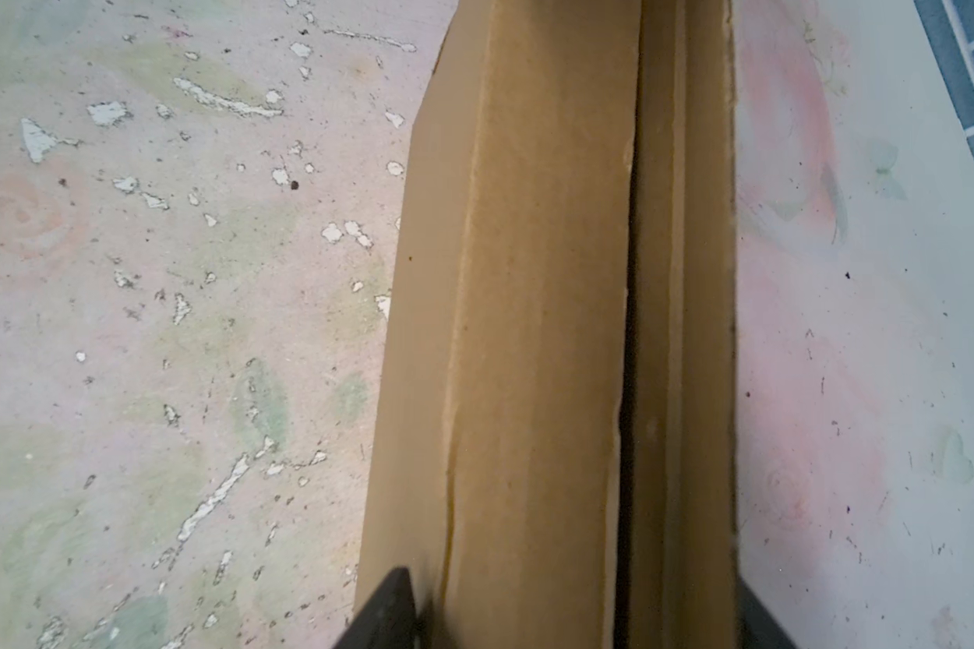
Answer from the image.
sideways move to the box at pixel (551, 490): right: 1 mm
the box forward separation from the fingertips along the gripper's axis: 5 mm
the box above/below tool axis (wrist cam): up: 17 mm
